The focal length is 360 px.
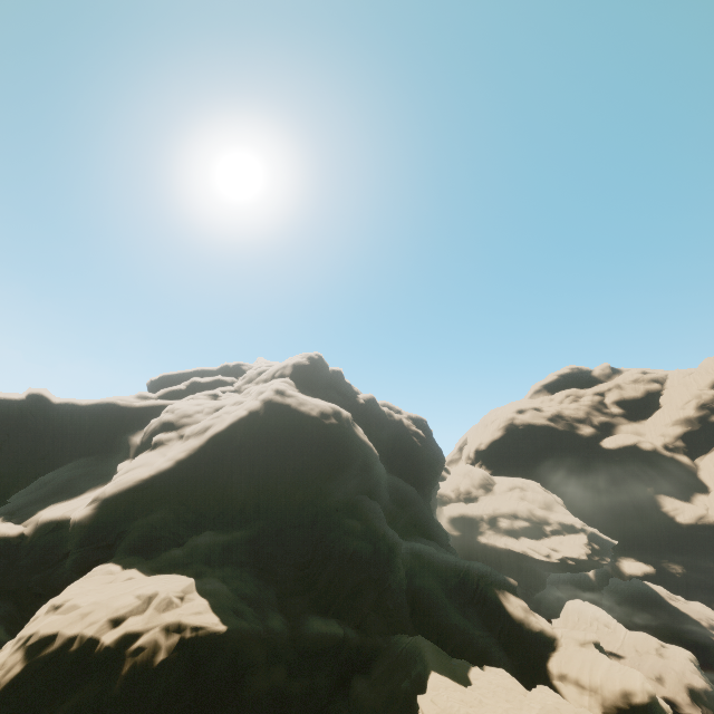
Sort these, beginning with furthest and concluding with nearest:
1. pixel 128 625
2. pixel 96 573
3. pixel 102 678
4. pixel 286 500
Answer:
pixel 286 500
pixel 96 573
pixel 128 625
pixel 102 678

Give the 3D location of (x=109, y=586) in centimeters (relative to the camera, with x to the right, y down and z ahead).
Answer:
(-1257, 1166, 1816)

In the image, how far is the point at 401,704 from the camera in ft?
55.6

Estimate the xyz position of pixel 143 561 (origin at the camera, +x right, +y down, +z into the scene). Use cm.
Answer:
(-1247, 1195, 2084)

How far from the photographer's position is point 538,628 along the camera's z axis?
30844 millimetres

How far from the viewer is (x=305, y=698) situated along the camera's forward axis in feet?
59.3

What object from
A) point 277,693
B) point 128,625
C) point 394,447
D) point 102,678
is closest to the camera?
point 102,678

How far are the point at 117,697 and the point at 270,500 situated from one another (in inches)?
615

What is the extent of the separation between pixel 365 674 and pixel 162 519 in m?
15.7

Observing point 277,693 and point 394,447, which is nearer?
point 277,693

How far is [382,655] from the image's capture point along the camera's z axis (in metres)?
21.5

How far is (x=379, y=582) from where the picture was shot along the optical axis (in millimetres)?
25812

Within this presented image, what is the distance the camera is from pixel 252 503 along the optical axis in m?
28.3

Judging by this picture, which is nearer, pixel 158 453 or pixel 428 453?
pixel 158 453

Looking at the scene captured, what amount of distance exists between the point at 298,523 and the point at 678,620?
6557 centimetres

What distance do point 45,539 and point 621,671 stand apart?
4112 centimetres

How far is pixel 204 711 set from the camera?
15188 millimetres

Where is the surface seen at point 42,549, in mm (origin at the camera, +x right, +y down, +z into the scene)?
(-19710, 12078, 22406)

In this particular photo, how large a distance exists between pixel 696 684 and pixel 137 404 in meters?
66.3

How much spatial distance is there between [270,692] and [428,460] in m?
40.0

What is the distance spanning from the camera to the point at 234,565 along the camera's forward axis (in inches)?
908

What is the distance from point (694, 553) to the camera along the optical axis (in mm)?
79312

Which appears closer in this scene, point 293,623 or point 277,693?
point 277,693
